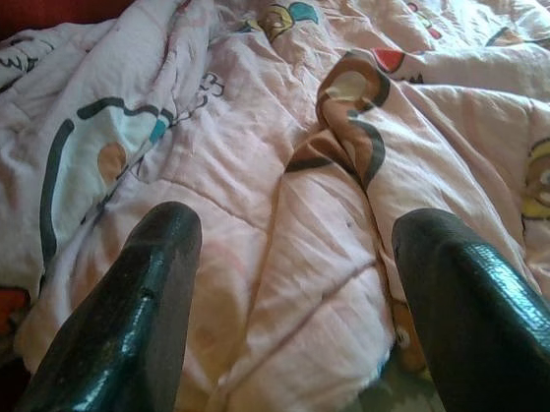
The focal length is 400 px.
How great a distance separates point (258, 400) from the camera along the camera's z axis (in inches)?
8.99

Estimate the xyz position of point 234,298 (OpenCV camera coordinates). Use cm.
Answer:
(-2.9, 6.7, 28.5)

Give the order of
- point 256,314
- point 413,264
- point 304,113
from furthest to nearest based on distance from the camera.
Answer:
1. point 304,113
2. point 256,314
3. point 413,264

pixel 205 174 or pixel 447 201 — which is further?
pixel 205 174

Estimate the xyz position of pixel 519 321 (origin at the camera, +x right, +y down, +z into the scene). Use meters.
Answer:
(0.036, 0.017, 0.058)

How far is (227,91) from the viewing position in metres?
0.455

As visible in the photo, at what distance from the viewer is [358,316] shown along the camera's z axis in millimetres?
253

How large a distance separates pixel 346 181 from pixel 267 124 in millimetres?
127

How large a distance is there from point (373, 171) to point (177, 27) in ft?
1.032

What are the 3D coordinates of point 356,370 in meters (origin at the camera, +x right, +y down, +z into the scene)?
(0.047, 0.095, 0.229)

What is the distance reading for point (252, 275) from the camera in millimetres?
298

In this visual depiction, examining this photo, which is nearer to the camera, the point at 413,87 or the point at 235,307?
the point at 235,307

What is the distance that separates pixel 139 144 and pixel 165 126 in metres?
0.057

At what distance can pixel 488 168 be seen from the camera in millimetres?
359

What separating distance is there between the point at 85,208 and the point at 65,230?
2.2 centimetres

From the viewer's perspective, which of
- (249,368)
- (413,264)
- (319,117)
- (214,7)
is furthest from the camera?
(214,7)

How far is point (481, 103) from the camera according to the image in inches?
14.74

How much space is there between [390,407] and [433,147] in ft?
0.690

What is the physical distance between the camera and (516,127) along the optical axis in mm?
358

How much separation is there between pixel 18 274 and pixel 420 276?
0.289 m

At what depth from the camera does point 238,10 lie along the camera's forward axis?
1.934 ft

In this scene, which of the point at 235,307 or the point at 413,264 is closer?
the point at 413,264

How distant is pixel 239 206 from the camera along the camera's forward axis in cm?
34.4
